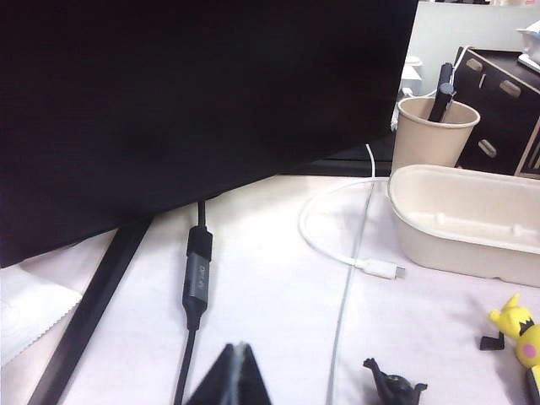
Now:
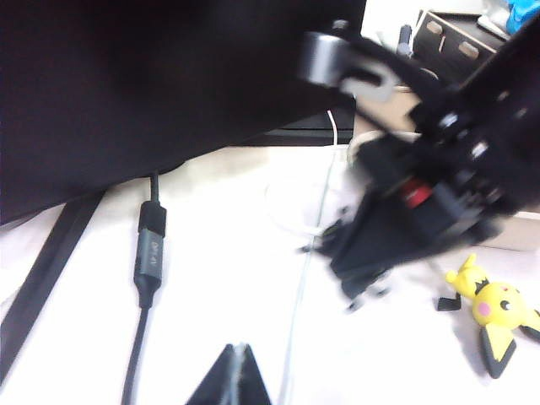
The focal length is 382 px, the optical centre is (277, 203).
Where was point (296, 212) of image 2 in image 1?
[335, 242]
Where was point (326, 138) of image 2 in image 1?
[365, 169]
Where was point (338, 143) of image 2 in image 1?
[376, 174]
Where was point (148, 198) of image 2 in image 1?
[196, 223]
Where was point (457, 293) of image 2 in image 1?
[500, 332]
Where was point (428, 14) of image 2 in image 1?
[467, 51]
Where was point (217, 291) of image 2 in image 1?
[259, 318]
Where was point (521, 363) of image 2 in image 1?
out of view
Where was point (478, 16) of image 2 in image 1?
[519, 53]
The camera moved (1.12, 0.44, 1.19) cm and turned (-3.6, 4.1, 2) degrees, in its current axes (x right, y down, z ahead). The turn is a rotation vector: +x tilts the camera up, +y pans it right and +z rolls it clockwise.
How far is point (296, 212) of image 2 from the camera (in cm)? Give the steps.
Same point in image 1: (335, 242)
Lens distortion: small
Corrected for the turn = (335, 242) rotated by (3.6, -4.1, -2) degrees = (308, 216)
Shift in x = 308 - 296 = 12 px
Pixels from centre = 308 - 277 = 31 px
Depth = (focal length × move right - pixels from centre × move ahead) / shift = (382 × 1.12 - 31 × 1.19) / 12 = (427.84 - 36.89) / 12 = 390.95 / 12 = 32.6 cm
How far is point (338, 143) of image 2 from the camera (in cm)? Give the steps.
Same point in image 1: (376, 174)
Lens distortion: small
Corrected for the turn = (376, 174) rotated by (3.6, -4.1, -2) degrees = (346, 147)
Shift in x = 346 - 338 = 8 px, too small to triangulate
Depth ≈ 43.1 cm
